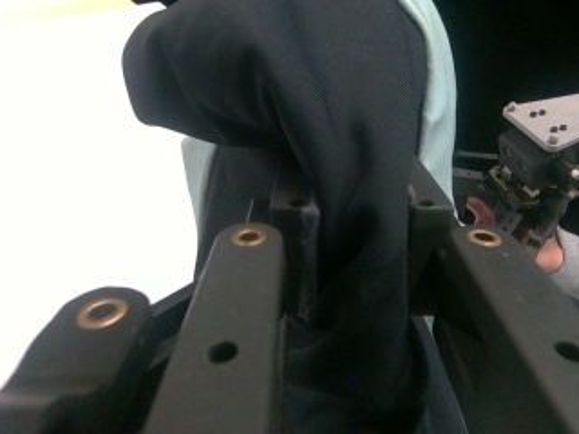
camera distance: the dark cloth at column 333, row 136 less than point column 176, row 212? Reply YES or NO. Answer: YES
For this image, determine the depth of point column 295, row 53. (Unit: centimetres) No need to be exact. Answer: 9 centimetres
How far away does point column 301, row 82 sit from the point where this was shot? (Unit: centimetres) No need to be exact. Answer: 9 centimetres
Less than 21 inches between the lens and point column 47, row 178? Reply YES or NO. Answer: YES
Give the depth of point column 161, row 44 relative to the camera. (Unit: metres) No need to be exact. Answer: 0.10 metres
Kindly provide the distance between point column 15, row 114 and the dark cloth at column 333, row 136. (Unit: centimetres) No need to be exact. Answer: 30 centimetres
